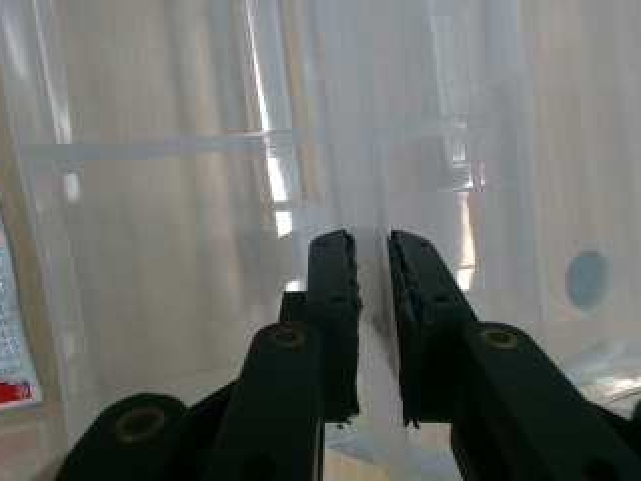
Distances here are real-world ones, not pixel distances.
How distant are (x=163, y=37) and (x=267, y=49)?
0.066m

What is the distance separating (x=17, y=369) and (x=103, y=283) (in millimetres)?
63

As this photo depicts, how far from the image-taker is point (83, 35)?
257mm

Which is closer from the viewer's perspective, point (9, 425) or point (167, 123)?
point (9, 425)

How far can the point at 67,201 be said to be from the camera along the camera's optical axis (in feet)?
0.875

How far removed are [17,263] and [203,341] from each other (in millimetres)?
113

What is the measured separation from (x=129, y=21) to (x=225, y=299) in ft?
0.588

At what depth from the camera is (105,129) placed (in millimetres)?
276

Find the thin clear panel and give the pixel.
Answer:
(369, 151)

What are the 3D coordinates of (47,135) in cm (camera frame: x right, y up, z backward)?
(-16.3, 6.3, -26.2)

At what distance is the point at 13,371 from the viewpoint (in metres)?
0.232

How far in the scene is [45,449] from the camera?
24.7 cm

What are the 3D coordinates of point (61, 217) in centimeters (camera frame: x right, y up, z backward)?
(-15.6, 1.4, -26.5)

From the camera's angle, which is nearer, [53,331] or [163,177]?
[53,331]

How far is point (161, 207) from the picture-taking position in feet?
0.931

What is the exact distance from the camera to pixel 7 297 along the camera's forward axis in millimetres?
228

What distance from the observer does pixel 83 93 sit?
0.884 ft

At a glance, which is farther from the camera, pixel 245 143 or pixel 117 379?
pixel 245 143
